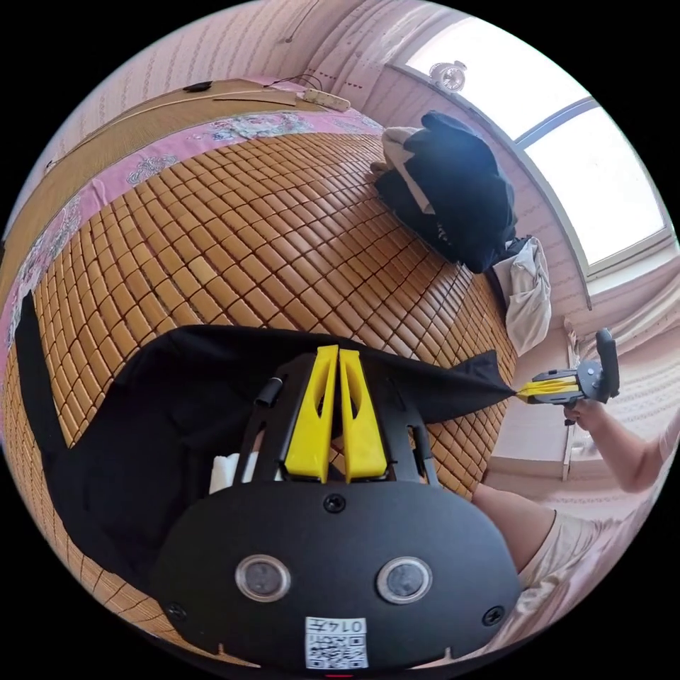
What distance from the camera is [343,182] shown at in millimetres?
342

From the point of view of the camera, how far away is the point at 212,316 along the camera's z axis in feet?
0.675

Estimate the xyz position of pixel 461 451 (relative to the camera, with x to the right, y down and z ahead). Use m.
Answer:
(0.235, 0.205, 0.320)

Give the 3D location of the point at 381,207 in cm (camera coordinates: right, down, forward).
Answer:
(8.5, -29.7, 36.3)

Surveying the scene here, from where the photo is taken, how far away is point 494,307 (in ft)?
1.585

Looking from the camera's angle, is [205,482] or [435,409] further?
[435,409]

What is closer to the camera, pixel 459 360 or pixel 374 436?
pixel 374 436

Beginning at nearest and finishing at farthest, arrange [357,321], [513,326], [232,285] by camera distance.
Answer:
[232,285], [357,321], [513,326]

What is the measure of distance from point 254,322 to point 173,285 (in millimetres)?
122

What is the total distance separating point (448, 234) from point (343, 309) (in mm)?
264

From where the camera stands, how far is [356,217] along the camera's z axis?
0.326m

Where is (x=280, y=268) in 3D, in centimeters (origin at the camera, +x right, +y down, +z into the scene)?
(-8.3, -10.5, 24.9)

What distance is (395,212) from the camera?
35.8cm

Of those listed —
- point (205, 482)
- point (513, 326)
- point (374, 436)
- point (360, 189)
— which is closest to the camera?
point (374, 436)

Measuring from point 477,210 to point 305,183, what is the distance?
1.016ft

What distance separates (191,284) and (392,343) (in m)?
0.292

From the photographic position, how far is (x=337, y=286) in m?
0.278

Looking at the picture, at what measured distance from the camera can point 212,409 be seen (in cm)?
17.5

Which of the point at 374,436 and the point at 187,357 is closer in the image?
the point at 374,436

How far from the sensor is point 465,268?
45.9 cm

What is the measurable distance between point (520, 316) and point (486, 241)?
0.340 m

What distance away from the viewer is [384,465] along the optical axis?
0.062m

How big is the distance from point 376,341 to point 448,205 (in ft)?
0.896
